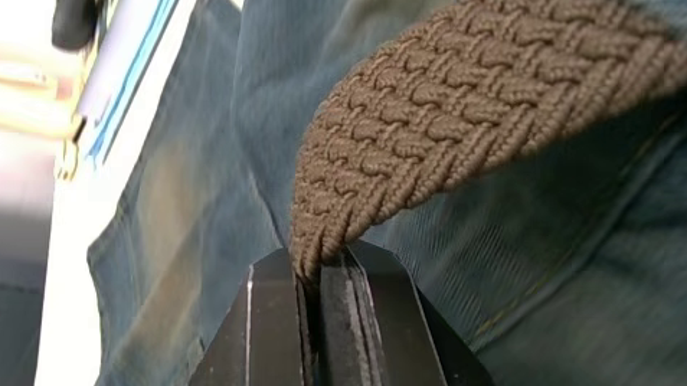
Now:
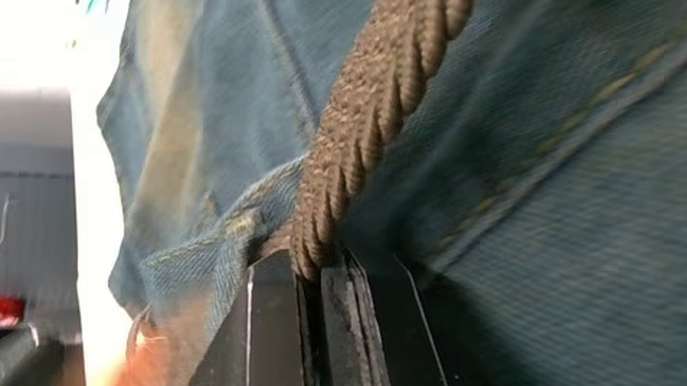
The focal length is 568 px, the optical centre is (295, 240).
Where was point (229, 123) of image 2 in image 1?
[226, 291]
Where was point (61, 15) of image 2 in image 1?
[55, 147]
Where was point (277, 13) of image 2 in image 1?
[275, 228]
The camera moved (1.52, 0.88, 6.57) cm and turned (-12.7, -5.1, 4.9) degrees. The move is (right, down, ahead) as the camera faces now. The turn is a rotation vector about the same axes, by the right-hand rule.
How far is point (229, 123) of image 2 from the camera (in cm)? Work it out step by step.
Match in image 1: (226, 291)
Lens distortion: small
With the camera's turn undone = (226, 291) rotated by (12.7, 5.1, -4.9) degrees = (276, 168)
Disparity in x = 276 - 229 = 47 px
Pixels from centre = 276 - 295 = -19 px
Depth = (focal length * move right - pixels from centre * move ahead) / disparity = (568 * 1.52 - (-19) * 6.57) / 47 = (863.36 - (-124.83)) / 47 = 988.19 / 47 = 21.0 cm
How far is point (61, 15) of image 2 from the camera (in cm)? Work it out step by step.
Match in image 1: (55, 147)
Lens distortion: small
With the camera's turn undone = (55, 147) rotated by (12.7, 5.1, -4.9) degrees = (88, 36)
Disparity in x = 88 - 61 = 27 px
Pixels from centre = 88 - 295 = -207 px
Depth = (focal length * move right - pixels from centre * move ahead) / disparity = (568 * 1.52 - (-207) * 6.57) / 27 = (863.36 - (-1359.99)) / 27 = 2223.35 / 27 = 82.3 cm
